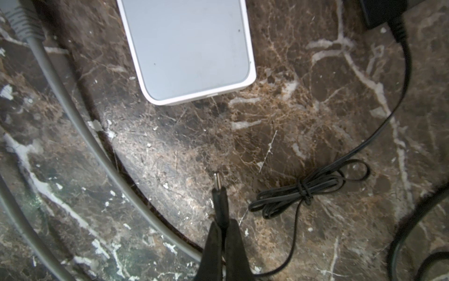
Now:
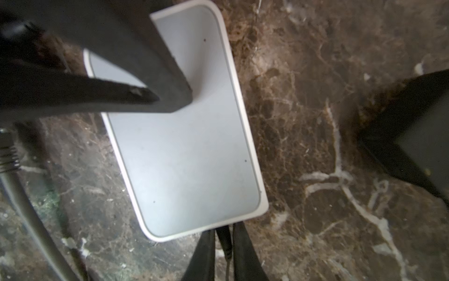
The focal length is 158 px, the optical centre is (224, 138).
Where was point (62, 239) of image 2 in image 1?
[88, 122]
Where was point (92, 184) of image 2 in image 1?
[114, 62]
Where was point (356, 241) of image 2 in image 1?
[356, 106]
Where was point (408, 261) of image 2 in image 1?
[399, 123]
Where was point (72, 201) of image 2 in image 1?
[96, 81]
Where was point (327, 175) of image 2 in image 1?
[331, 43]
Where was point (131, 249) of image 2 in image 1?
[155, 128]
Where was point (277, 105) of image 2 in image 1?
out of view
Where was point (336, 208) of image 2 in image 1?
[339, 75]
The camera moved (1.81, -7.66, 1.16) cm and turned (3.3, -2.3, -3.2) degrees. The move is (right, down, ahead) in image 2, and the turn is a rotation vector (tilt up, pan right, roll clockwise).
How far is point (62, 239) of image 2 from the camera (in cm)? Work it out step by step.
Match in image 1: (88, 122)
Lens distortion: small, but non-square pixels can throw off triangulation
Depth by eye ~ 11.1 cm
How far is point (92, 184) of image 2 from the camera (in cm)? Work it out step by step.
Match in image 1: (114, 62)
Lens distortion: small
With the camera's turn undone = (114, 62) rotated by (-3.3, 2.3, 3.2) degrees = (130, 69)
Parallax in y = 69 - 184 = -115 px
Pixels from centre = 69 - 138 = -69 px
Depth = (focal length * move down - pixels from centre * move ahead) / parallax = (158 * (-7.66) - (-69) * 1.16) / (-115) = (-1210.28 - (-80.04)) / (-115) = -1130.24 / (-115) = 9.8 cm
